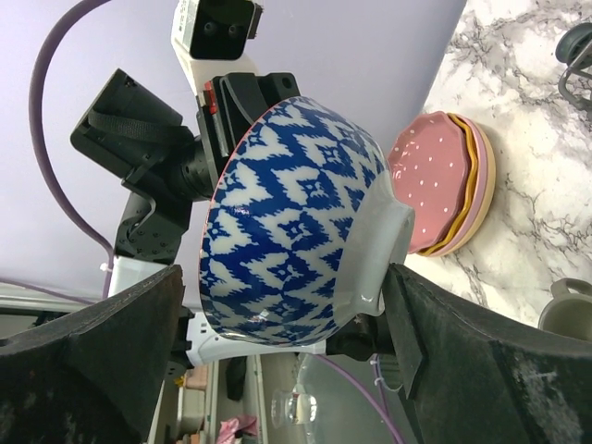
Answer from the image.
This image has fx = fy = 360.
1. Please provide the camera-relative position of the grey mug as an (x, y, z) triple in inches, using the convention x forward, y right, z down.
[11.9, 8.9, 3.1]
